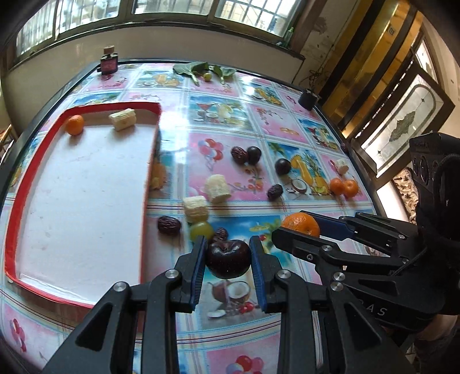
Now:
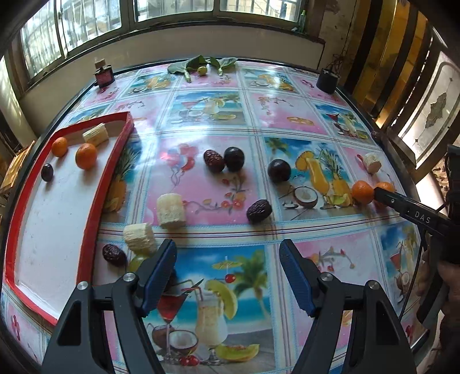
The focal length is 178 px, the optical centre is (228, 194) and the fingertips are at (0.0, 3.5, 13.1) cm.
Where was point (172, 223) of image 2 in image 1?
[223, 196]
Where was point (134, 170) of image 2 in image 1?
[170, 155]
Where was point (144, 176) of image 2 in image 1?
[182, 161]
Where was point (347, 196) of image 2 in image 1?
[325, 188]
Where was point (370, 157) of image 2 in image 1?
[340, 162]
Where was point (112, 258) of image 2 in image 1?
[172, 227]
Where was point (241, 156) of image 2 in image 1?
[259, 153]
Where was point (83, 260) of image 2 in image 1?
[145, 231]
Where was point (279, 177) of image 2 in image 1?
[283, 171]
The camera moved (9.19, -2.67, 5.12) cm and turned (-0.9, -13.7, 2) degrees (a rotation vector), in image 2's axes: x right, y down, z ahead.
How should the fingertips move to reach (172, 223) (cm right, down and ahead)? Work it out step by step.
Same point in image 1: (223, 196)
Lens distortion: small
Without the rotation = (223, 196) rotated by (0.9, 13.7, -2) degrees = (266, 193)
Parallax in x = 266 - 172 = 94 px
Pixels from centre = 266 - 228 = 38 px
Depth = (focal length * move right - pixels from centre * move ahead) / parallax = (178 * 9.19 - 38 * 5.12) / 94 = (1635.82 - 194.56) / 94 = 1441.26 / 94 = 15.3 cm
Right of the camera ~ -5.0 cm
Down from the camera ~ 2.6 cm
From the fingertips = (right, down, depth) - fingertips = (-5.0, 2.6, 15.3) - (0.0, 3.5, 13.1) = (-5.0, -0.9, 2.2) cm
Between the fingers? no
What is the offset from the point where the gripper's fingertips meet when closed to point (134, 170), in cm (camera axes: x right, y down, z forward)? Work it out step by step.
Same point in image 1: (170, 155)
Lens distortion: too large to triangulate
Estimated depth ~ 19.8 cm
Right of the camera ~ -11.7 cm
Down from the camera ~ -3.0 cm
From the fingertips = (right, down, depth) - fingertips = (-11.7, -3.0, 19.8) - (0.0, 3.5, 13.1) = (-11.7, -6.5, 6.7) cm
Between the fingers? no
